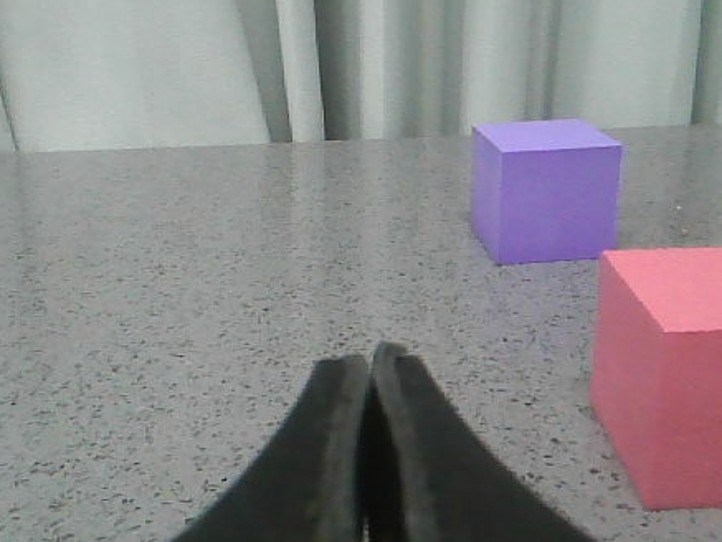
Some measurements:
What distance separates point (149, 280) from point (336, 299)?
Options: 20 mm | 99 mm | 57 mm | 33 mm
99 mm
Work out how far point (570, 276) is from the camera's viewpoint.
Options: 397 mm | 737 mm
397 mm
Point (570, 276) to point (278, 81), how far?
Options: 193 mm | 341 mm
341 mm
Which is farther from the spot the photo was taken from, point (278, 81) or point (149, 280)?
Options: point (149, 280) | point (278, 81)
point (278, 81)
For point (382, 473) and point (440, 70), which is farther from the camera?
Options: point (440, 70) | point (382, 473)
point (440, 70)
